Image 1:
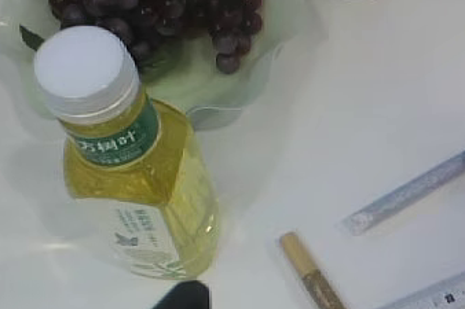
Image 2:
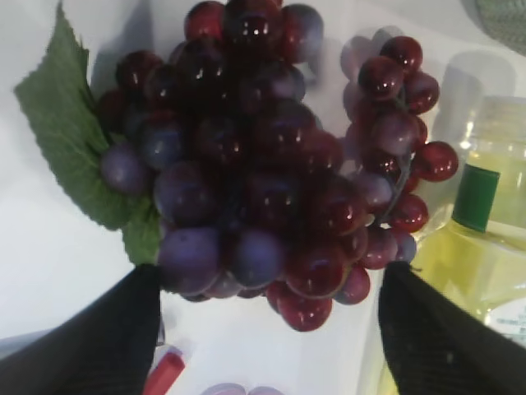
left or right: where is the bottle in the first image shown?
left

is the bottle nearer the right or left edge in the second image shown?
right

